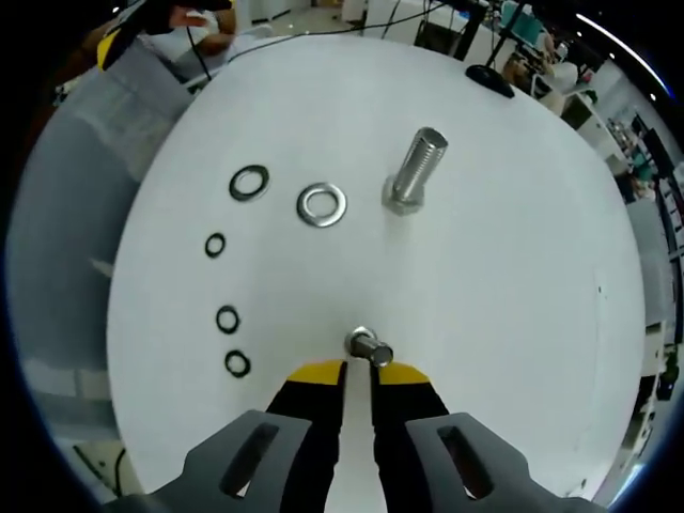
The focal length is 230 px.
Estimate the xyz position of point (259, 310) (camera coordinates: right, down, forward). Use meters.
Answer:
(-0.057, 0.031, 0.134)

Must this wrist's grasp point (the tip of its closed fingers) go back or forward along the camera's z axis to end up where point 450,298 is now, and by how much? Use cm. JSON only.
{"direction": "forward", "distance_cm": 2.1}

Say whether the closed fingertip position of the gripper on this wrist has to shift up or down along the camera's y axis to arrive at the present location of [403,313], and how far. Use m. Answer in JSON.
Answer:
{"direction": "up", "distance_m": 0.028}

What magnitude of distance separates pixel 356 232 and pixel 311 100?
161mm

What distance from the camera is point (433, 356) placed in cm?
13.5

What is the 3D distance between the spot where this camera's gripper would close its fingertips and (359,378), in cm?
1.2

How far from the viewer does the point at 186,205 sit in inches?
5.89

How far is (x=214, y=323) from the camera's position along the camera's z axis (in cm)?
12.8

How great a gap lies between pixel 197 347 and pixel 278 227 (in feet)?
0.341

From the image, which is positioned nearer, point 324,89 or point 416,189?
point 416,189

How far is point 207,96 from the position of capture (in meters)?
0.196

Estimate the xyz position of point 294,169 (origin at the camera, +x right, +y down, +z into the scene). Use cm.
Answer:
(-4.3, -7.2, 16.5)

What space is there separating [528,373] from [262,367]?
0.216 m

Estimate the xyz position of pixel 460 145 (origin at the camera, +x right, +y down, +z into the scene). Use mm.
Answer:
(115, -119, 193)

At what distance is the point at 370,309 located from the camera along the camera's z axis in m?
0.140

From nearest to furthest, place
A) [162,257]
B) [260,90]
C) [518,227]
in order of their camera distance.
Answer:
1. [162,257]
2. [518,227]
3. [260,90]

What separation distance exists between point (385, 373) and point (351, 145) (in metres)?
0.172

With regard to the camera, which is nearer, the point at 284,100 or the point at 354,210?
the point at 354,210

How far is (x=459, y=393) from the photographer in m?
0.128

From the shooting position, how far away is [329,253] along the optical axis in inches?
5.83

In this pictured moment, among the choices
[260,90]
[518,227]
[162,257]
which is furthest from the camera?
[260,90]

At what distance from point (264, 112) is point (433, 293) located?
0.753 ft

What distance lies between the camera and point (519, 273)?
0.520ft

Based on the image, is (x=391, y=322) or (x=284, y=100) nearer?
(x=391, y=322)

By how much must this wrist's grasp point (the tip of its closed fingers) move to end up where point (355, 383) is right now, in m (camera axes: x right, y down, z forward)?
(0.000, 0.014, 0.001)

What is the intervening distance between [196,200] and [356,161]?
0.450 feet

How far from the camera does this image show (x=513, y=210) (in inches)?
6.98
